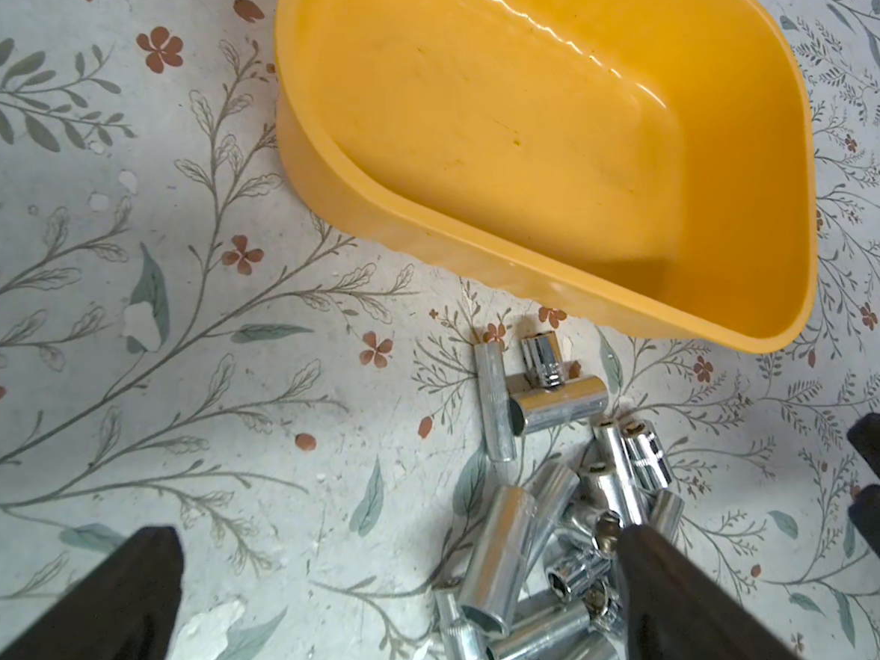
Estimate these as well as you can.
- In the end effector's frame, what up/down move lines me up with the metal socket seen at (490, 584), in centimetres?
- Down 9.0 cm
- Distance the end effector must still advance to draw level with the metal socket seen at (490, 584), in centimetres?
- Approximately 5.1 cm
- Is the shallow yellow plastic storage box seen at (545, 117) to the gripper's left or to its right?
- Right
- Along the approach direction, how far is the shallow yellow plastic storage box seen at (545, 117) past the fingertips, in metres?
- Approximately 0.195 m
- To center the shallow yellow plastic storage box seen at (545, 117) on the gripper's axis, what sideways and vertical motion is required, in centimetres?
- Right 6.7 cm, up 3.7 cm
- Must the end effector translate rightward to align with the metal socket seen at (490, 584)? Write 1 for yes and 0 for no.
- 1
